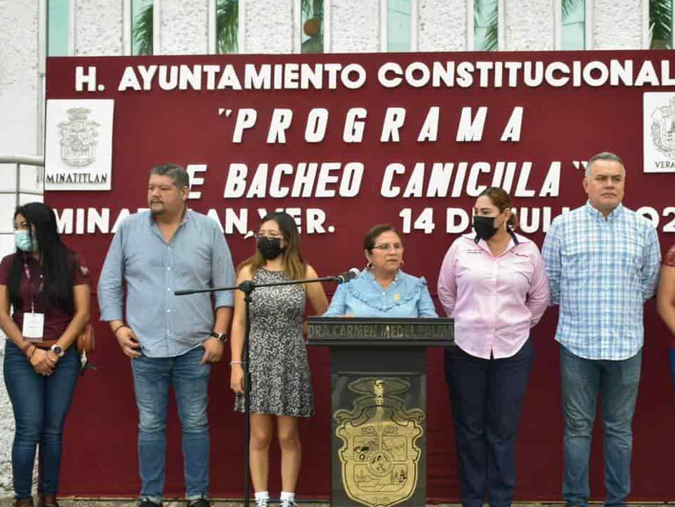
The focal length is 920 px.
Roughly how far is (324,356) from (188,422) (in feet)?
2.89

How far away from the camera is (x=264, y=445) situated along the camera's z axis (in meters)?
4.84

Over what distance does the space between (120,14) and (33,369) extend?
18.0ft

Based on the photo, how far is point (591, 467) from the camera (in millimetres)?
5216

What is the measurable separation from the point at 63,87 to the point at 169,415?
6.66ft

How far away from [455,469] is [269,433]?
1.16 meters

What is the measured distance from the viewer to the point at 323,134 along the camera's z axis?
212 inches

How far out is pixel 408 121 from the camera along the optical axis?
536 cm

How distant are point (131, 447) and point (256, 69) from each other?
7.65 feet

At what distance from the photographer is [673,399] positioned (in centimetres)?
516

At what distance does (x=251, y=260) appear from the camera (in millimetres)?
4867

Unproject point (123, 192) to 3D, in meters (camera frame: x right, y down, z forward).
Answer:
(-1.26, -0.36, 5.47)

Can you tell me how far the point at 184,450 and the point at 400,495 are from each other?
4.65 ft

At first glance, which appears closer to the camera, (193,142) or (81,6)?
(193,142)

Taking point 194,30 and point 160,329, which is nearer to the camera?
point 160,329

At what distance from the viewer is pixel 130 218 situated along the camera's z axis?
16.3 feet

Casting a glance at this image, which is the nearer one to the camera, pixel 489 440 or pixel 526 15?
pixel 489 440

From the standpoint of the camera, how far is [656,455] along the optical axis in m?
5.18

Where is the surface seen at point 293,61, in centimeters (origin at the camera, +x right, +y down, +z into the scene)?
(-26, -113, 541)

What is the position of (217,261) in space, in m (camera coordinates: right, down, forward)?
(-0.64, 0.04, 4.93)

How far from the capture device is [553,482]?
17.2 feet
